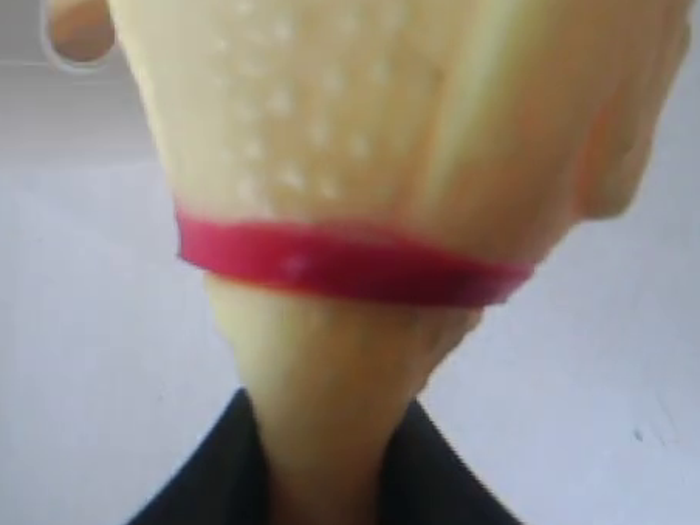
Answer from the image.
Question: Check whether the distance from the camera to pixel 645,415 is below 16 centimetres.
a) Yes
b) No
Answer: b)

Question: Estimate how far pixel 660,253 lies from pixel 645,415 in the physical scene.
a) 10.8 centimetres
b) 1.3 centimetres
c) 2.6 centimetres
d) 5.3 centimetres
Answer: d)

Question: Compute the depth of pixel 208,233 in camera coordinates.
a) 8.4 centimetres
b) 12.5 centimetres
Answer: a)

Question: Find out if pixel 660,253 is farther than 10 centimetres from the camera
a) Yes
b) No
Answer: a)

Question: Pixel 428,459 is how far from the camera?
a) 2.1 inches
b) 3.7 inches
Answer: b)

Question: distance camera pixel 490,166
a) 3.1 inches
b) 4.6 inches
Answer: a)

